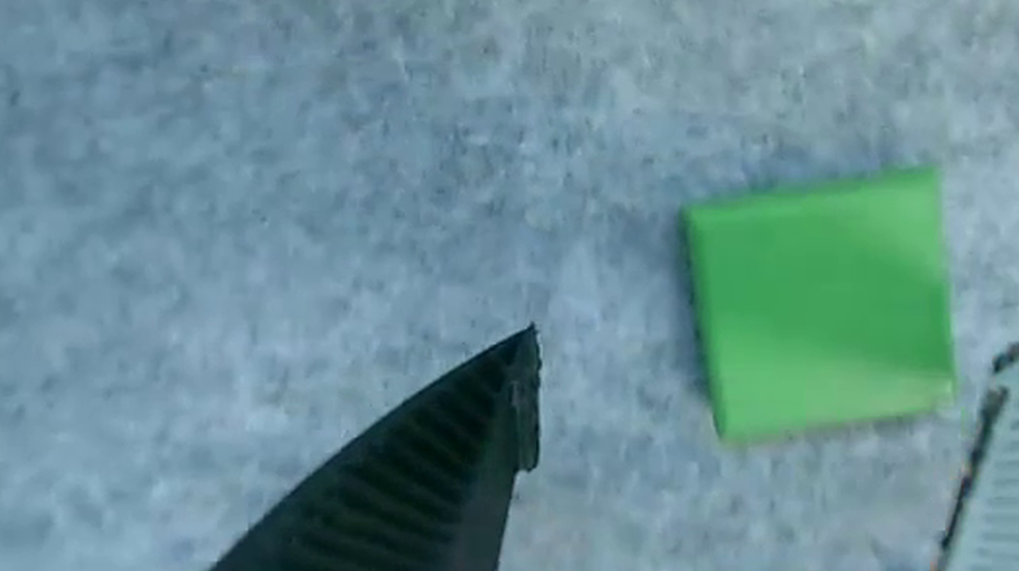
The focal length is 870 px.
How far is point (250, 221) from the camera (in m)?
0.133
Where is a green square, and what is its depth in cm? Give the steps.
Location: (824, 293)
Edge pixels: (700, 325), (949, 285)
Span in pixels = √((949 − 700)² + (325 − 285)²) = 252 px
Physical span ≈ 3.5 cm
Distance = focal length × physical span / span in pixels = 870 × 3.5 / 252 = 12.1 cm
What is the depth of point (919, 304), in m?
0.123
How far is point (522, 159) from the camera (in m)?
0.129
